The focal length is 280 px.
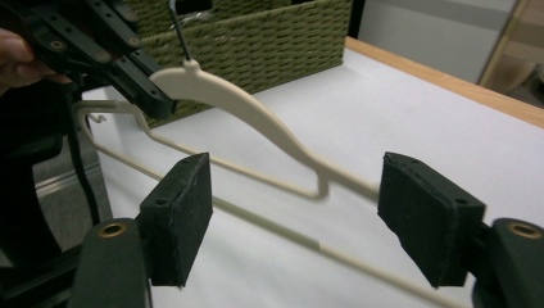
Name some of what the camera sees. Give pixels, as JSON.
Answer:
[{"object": "hanger", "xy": [257, 119]}]

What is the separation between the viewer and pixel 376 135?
363 mm

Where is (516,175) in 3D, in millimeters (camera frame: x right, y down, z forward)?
(265, 23, 300)

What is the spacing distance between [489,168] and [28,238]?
25.80 inches

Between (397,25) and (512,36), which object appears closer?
(512,36)

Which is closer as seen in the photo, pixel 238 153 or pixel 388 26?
pixel 238 153

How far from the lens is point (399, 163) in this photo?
0.302ft

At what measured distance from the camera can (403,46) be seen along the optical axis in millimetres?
1521

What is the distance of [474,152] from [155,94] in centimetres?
35.3

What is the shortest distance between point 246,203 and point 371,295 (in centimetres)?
14.0

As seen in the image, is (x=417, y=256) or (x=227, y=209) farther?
(x=227, y=209)

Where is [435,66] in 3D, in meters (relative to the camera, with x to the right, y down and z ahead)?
(0.849, -0.453, 1.432)

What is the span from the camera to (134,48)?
0.183 metres

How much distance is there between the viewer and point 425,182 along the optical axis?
8.0 centimetres

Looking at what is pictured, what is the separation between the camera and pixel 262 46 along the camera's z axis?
1.378 feet

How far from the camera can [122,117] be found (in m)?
0.428

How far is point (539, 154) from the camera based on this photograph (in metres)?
0.322

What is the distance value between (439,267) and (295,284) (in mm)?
170
